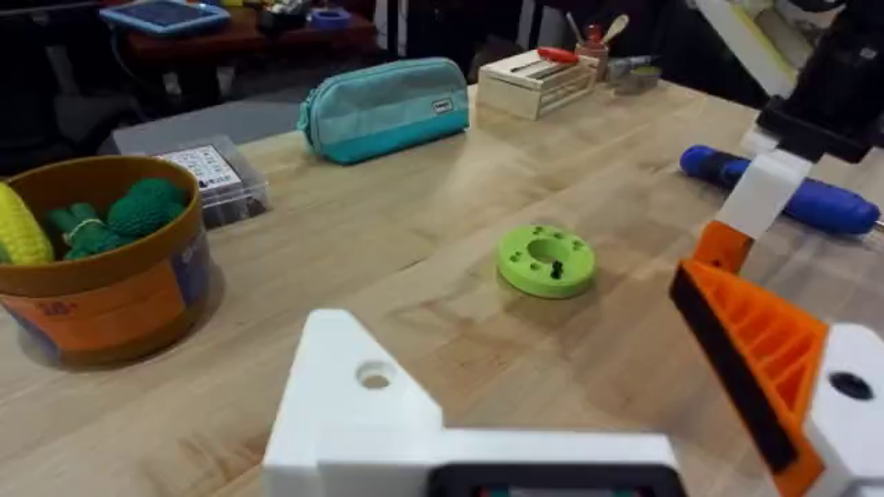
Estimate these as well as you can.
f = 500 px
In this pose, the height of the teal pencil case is 3.8 inches.
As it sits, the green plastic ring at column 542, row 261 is 0.9 inches tall.
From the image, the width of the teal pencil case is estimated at 4.0 inches.
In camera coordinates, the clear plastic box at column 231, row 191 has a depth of 19.0 inches.
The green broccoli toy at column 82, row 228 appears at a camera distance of 14.3 inches.
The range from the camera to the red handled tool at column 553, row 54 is 31.8 inches.
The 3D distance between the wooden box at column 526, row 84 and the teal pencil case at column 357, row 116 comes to 11.2 inches.
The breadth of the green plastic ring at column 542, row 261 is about 3.4 inches.
